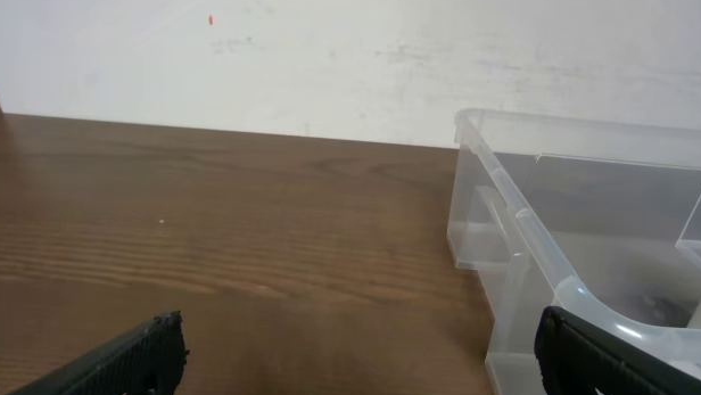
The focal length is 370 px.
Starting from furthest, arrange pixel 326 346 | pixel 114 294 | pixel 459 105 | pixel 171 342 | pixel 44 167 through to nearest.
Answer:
pixel 459 105 > pixel 44 167 > pixel 114 294 > pixel 326 346 > pixel 171 342

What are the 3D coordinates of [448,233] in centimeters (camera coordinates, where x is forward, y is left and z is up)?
(39.8, -10.6, -3.9)

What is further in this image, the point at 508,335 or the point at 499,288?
the point at 499,288

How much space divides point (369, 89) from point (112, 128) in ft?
1.33

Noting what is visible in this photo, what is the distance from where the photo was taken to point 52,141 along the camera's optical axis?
0.53 metres

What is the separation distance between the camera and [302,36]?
1.720ft

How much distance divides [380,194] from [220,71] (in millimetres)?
309

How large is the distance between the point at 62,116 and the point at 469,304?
675 millimetres

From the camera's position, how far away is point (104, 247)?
35.1 cm

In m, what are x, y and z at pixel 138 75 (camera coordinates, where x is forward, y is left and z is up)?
(0.561, 0.323, 0.186)

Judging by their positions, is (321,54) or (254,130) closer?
(321,54)

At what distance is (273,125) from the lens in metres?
0.60

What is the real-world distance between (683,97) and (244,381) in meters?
0.71

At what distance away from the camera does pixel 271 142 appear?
1.892ft

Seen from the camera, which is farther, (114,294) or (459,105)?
(459,105)

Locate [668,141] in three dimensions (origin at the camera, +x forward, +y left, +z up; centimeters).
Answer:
(36.3, -31.8, 5.6)

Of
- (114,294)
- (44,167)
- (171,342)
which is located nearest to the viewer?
(171,342)

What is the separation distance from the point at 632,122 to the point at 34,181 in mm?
837

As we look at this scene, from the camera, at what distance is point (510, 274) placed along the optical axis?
0.776ft

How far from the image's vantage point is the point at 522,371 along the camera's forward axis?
0.24 m

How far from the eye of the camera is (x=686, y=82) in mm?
545

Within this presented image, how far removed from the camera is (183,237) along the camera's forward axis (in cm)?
37.3

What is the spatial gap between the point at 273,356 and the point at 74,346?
0.14 meters
